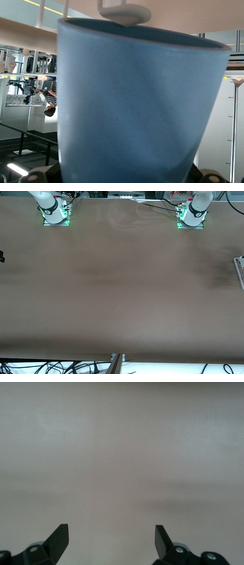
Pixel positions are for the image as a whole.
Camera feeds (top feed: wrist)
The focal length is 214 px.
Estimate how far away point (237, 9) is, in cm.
45.9
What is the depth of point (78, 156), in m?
0.09
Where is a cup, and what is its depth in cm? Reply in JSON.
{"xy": [135, 117], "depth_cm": 7.4}
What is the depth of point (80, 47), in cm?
7.2
